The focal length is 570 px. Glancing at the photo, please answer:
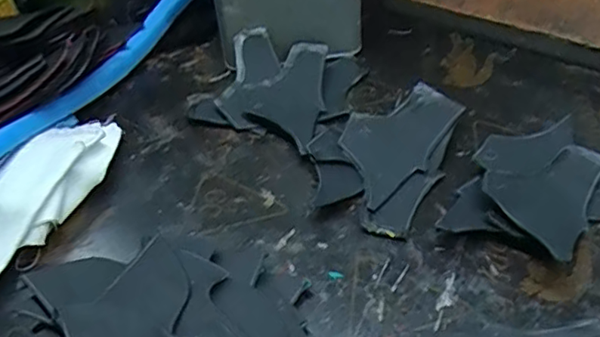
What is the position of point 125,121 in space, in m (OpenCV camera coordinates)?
(-0.173, -0.047, 0.568)

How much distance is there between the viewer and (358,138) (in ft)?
1.661

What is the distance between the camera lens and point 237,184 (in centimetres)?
50.4

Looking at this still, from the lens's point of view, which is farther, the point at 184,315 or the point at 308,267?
the point at 308,267

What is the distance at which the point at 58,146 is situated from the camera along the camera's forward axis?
0.522 meters

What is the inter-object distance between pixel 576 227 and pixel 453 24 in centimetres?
30.0

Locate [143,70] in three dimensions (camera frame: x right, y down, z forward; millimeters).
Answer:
(-171, -107, 627)

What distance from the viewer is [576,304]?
0.395m

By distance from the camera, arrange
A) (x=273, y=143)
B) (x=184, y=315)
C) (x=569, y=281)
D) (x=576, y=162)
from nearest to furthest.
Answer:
(x=184, y=315) < (x=569, y=281) < (x=576, y=162) < (x=273, y=143)

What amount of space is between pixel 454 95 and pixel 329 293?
256mm

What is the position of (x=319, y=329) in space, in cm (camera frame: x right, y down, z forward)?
(1.3, 11.1, 39.5)

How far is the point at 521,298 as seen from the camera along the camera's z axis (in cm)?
40.2

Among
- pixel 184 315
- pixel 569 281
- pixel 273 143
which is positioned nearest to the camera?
pixel 184 315

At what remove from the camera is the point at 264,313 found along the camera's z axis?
0.383 m

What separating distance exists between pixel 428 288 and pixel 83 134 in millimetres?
340

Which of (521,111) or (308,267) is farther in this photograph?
(521,111)

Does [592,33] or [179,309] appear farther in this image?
[592,33]

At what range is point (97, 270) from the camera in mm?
388

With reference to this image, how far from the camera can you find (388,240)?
44.6 cm

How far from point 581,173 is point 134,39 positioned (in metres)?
0.459

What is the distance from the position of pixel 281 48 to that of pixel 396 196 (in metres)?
0.207

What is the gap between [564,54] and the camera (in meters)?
0.581

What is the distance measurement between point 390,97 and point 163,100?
0.234m
